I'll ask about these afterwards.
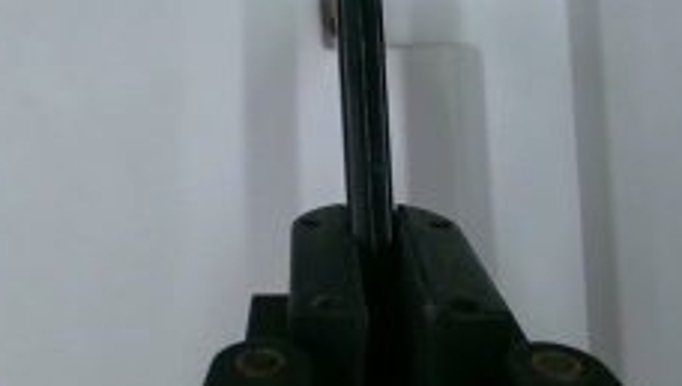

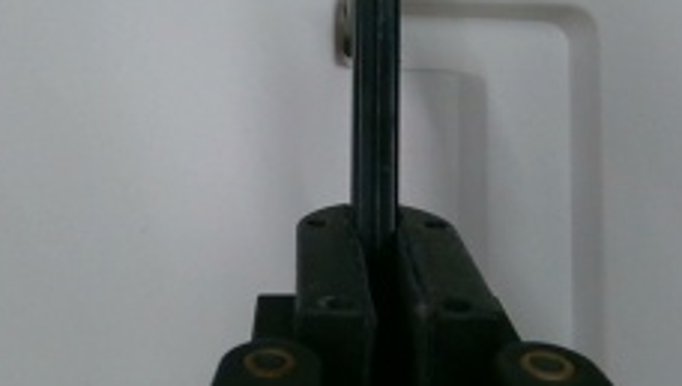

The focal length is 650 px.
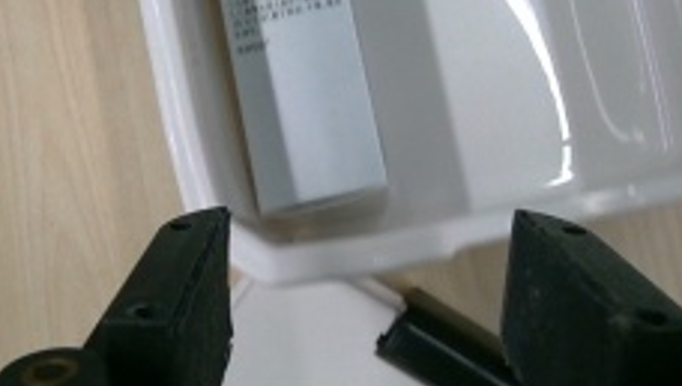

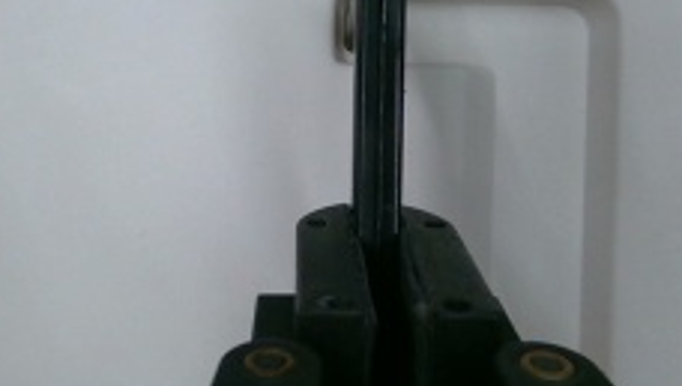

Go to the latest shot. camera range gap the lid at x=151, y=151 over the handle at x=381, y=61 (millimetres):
51
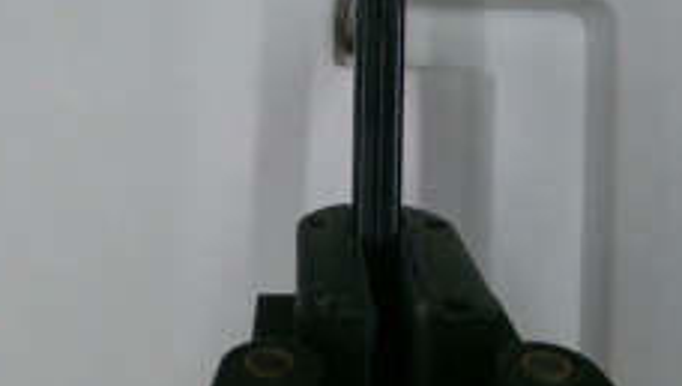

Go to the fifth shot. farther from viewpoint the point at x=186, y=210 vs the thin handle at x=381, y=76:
point at x=186, y=210
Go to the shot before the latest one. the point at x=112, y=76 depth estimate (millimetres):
133
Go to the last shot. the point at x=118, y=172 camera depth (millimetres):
295
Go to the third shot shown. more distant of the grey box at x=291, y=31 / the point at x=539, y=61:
point at x=539, y=61
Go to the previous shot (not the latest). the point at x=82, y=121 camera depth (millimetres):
134
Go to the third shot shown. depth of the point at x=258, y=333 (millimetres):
258
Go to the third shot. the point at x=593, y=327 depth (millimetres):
77
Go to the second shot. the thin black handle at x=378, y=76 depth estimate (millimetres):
92
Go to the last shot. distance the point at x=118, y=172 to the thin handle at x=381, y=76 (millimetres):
217
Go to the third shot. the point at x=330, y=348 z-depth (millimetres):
257
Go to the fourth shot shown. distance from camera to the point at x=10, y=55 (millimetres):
136
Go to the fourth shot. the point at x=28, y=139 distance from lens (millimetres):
137
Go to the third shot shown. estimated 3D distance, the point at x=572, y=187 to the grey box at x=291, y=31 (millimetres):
144
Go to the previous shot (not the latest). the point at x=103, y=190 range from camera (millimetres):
135
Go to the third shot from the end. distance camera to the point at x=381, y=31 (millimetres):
271
